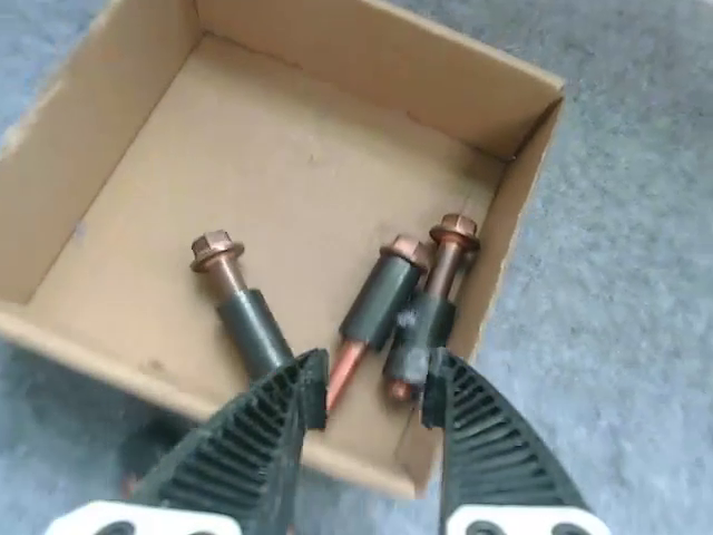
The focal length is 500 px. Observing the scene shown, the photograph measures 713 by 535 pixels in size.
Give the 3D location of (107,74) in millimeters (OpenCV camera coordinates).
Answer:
(-92, -68, 177)

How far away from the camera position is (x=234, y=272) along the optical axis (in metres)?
0.186

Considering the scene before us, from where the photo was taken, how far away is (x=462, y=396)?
0.104 m

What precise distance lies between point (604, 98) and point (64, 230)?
0.792 feet

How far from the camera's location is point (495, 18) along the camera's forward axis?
247 millimetres

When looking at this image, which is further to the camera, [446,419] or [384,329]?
[384,329]

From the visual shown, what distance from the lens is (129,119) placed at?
200 millimetres

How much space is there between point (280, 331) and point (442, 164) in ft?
0.332

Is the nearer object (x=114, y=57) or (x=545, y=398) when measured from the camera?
(x=114, y=57)

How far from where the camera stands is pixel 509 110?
19.4 centimetres

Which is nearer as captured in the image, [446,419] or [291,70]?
[446,419]

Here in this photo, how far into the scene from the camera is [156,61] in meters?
0.201

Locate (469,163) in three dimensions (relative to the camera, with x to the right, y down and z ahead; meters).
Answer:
(0.044, -0.046, 0.221)

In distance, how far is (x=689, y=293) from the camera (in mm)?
216

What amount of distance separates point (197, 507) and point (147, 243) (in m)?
0.142

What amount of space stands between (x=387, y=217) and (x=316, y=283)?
41mm

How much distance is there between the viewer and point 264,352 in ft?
0.576
